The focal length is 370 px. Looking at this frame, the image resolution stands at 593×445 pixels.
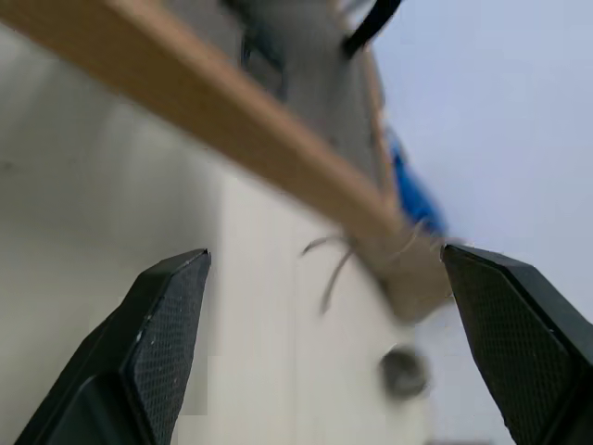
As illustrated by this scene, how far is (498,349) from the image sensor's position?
0.246 ft

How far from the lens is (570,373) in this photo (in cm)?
5.7

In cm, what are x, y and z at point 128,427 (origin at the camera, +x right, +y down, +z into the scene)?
(-2.8, 3.5, 6.2)

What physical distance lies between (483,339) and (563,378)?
0.074ft

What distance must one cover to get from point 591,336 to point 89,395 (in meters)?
0.08

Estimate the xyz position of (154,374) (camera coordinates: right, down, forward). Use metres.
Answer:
(-0.025, 0.027, 0.065)

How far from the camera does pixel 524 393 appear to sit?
67mm

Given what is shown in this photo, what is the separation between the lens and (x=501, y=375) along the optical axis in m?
0.07

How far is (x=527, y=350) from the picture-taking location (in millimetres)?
66

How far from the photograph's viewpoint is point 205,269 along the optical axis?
0.324ft

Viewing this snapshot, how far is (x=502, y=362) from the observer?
7.3 cm

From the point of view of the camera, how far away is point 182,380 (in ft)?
0.26

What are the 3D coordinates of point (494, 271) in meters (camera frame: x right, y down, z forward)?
(0.042, 0.010, 0.075)

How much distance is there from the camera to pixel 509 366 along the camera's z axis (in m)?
0.07
